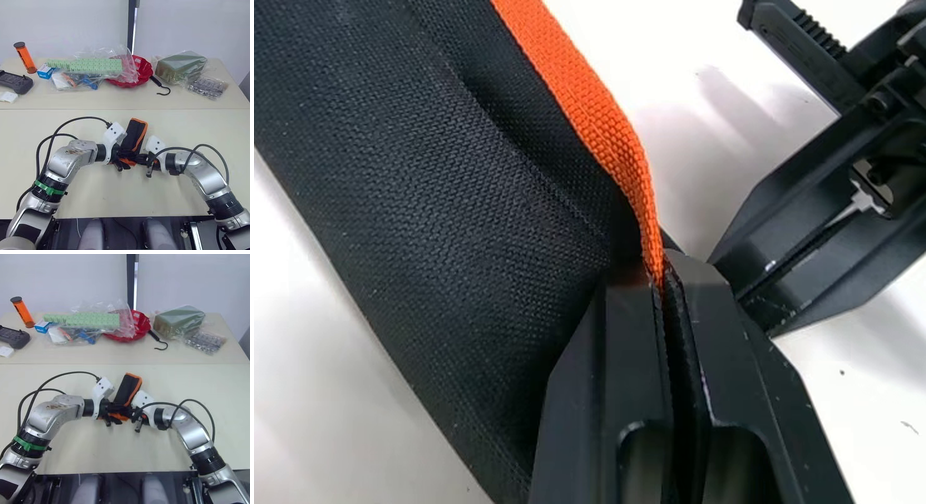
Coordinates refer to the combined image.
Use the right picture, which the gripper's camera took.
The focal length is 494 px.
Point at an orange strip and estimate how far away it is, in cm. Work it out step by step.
Pixel: (572, 83)
Edges: (557, 100), (598, 76)
Size in pixels = √((598 - 557)² + (100 - 76)²) = 48 px
Physical size ≈ 1.0 cm
Distance from the camera = focal length × physical size / size in pixels = 494 × 1.0 / 48 = 10.3 cm
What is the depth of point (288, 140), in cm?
9.7
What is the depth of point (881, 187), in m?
0.107
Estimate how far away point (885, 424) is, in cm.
12.3
